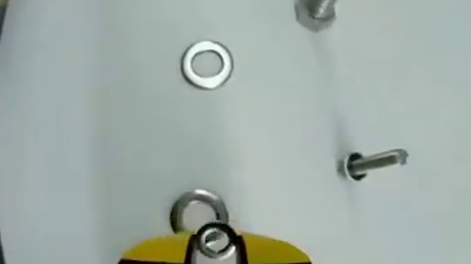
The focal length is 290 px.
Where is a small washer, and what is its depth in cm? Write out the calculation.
Pixel: (214, 82)
Endpoints: (189, 47), (224, 82)
Apparent span = √((224 − 189)² + (82 − 47)²) = 49 px
Actual span ≈ 3.5 cm
Distance = focal length × actual span / apparent span = 290 × 3.5 / 49 = 20.7 cm
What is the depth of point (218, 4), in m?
0.208
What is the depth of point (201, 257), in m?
0.157
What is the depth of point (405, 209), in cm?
16.2
